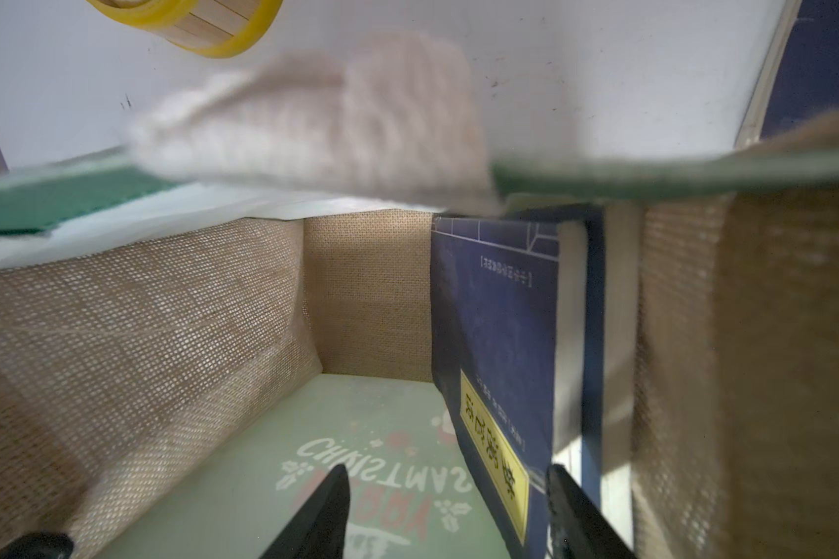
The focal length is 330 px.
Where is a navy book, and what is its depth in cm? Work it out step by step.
Position in the image: (508, 268)
Edge pixels: (504, 540), (509, 220)
Apparent size = √((509 - 504)² + (540 - 220)²) = 320 px
True size ≈ 13.2 cm
Depth = focal length × true size / apparent size = 330 × 13.2 / 320 = 13.6 cm
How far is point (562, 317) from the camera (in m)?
0.095
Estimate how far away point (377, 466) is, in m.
0.208
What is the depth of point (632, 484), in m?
0.097
